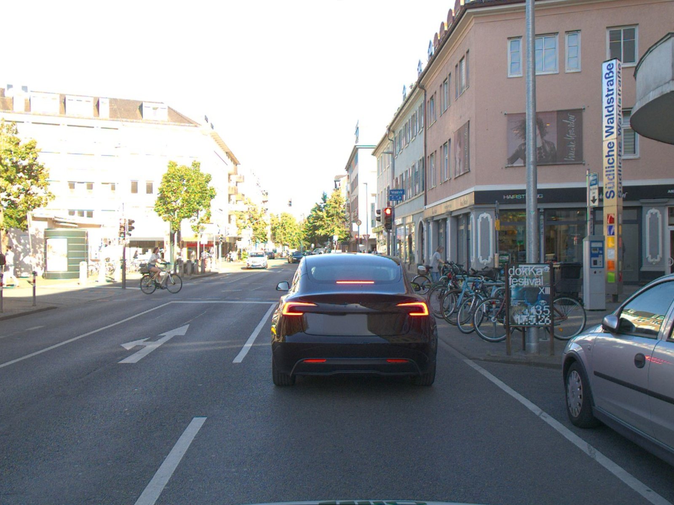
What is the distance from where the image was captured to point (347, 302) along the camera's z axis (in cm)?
694

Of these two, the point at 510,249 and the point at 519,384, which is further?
the point at 510,249

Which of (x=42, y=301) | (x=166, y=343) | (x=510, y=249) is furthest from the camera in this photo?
(x=510, y=249)

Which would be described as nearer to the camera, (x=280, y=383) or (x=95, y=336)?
(x=280, y=383)

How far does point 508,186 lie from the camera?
28104 mm

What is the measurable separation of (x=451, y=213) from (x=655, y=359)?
29.3m

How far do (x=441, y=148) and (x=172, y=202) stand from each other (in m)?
18.8

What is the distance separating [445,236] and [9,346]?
27332 millimetres

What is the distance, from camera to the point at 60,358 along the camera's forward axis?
32.4 ft

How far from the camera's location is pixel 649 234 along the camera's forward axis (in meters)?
26.4

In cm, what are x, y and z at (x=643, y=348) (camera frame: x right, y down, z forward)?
(219, 65, 486)

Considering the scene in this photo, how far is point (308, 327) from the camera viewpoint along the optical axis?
22.6 feet

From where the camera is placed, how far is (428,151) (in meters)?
40.0

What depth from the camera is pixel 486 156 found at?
1122 inches

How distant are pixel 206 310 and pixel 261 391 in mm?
10284

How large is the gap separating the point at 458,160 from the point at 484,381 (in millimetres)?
24757

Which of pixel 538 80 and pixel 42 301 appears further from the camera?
pixel 42 301

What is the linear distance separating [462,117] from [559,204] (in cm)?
629

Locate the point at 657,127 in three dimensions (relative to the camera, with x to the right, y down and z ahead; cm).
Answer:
(621, -232, 1317)

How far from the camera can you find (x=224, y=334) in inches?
479

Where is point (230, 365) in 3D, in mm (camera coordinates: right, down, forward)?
(-1407, 1425, 8988)

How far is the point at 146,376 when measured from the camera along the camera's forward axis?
8306 mm

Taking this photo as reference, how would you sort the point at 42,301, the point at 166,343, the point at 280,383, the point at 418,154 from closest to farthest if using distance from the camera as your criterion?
the point at 280,383 < the point at 166,343 < the point at 42,301 < the point at 418,154
